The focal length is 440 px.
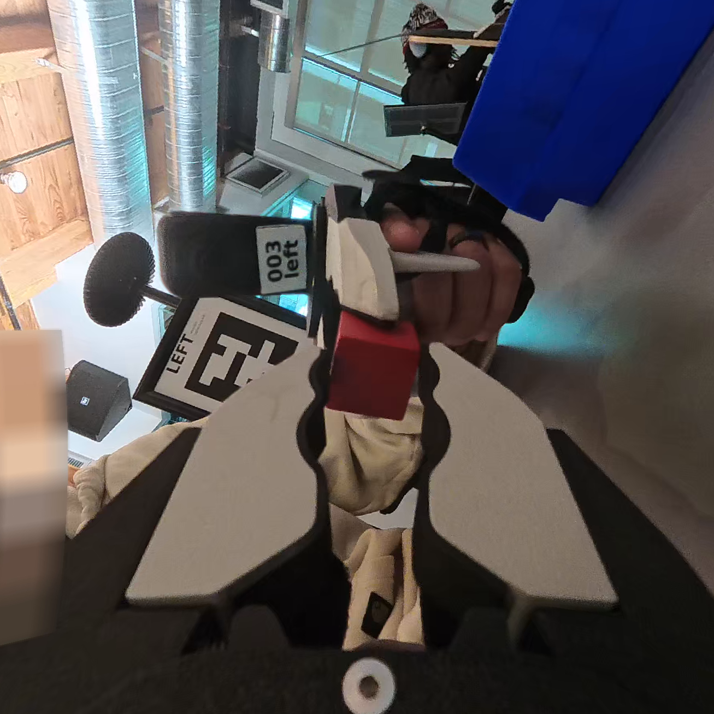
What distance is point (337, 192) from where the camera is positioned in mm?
189

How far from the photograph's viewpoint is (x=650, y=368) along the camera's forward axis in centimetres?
16.3

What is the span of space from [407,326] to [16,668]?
0.388 feet

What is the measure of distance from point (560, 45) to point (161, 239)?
0.242 m

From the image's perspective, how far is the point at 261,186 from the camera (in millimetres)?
4841

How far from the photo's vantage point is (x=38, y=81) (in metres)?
3.005

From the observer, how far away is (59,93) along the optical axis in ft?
10.391

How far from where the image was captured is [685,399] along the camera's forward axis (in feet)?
0.453

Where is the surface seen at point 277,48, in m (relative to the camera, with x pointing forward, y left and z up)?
(4.250, 0.717, 2.796)

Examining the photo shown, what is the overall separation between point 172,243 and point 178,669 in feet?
0.726

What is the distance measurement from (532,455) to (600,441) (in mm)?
113

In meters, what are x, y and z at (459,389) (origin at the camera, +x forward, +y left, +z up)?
(0.104, -0.024, -0.008)

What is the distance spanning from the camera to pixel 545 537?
68 mm

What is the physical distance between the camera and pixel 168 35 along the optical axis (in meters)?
3.126

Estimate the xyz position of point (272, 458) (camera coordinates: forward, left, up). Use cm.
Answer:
(8.5, 1.6, -2.0)

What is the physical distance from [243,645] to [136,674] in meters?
0.013

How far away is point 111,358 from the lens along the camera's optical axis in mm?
3724
